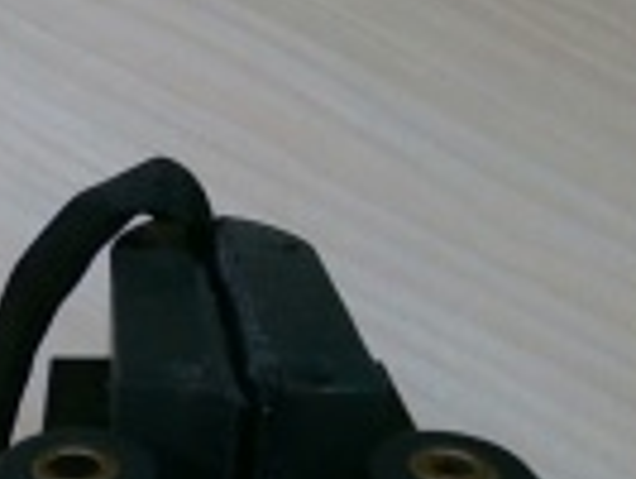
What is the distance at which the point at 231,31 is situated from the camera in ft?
1.008

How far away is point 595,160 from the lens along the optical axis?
314 mm

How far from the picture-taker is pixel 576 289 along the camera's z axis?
296mm

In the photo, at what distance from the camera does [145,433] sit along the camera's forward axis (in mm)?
77

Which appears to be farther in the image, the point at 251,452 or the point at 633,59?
the point at 633,59

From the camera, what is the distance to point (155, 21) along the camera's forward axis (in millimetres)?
304

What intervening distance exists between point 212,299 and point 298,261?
1.2cm

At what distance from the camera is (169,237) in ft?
0.371

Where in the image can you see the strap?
(16, 332)

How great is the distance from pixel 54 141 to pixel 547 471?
15.4 centimetres

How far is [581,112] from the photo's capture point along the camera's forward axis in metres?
0.319

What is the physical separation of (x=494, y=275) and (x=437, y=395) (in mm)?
38

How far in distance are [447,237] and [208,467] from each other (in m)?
0.221

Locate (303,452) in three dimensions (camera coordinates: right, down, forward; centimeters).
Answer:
(-0.1, 1.6, 7.9)

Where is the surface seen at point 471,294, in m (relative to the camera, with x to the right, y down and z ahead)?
(0.039, 0.015, 0.289)

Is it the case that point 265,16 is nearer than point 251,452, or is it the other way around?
point 251,452

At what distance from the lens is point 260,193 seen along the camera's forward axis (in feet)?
0.946

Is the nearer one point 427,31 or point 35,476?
point 35,476
